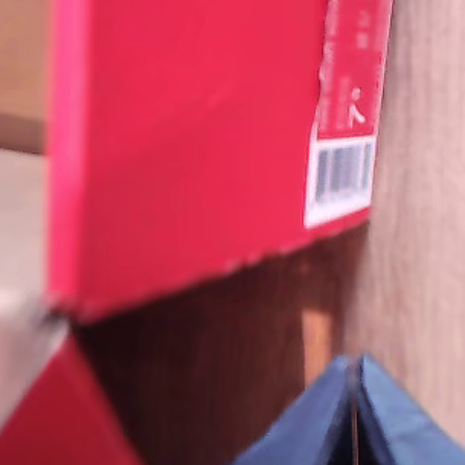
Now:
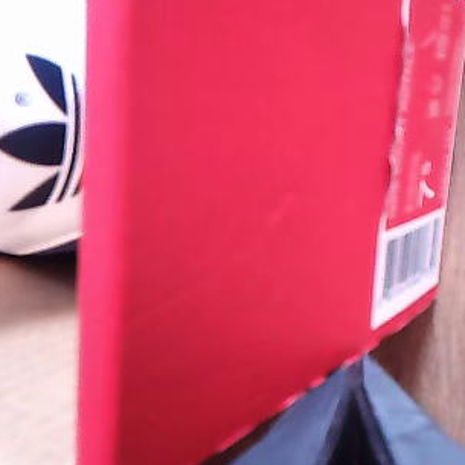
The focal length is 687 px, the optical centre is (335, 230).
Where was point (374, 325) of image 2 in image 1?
[307, 224]
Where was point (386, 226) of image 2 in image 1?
[317, 136]
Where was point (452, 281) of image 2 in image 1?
[383, 204]
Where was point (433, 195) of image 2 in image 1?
[364, 121]
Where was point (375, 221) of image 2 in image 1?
[307, 128]
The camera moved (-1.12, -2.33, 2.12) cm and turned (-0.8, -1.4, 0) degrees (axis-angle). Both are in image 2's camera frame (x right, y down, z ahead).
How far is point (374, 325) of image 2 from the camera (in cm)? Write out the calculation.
In image 1: (307, 224)
Lens distortion: small
Corrected for the turn = (307, 224) rotated by (0.8, 1.4, 0) degrees = (324, 214)
Parallax in y = 214 − 325 = -111 px
Pixels from centre = 214 − 230 = -16 px
Depth = (focal length × move down − pixels from centre × move ahead) ÷ parallax = (687 × (-2.33) − (-16) × 2.12) ÷ (-111) = (-1600.71 − (-33.92)) ÷ (-111) = -1566.79 ÷ (-111) = 14.1 cm
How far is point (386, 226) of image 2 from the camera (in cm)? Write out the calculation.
In image 1: (317, 136)
Lens distortion: small
Corrected for the turn = (317, 136) rotated by (0.8, 1.4, 0) degrees = (334, 126)
Parallax in y = 126 − 226 = -100 px
Pixels from centre = 126 − 230 = -104 px
Depth = (focal length × move down − pixels from centre × move ahead) ÷ parallax = (687 × (-2.33) − (-104) × 2.12) ÷ (-100) = (-1600.71 − (-220.48)) ÷ (-100) = -1380.23 ÷ (-100) = 13.8 cm
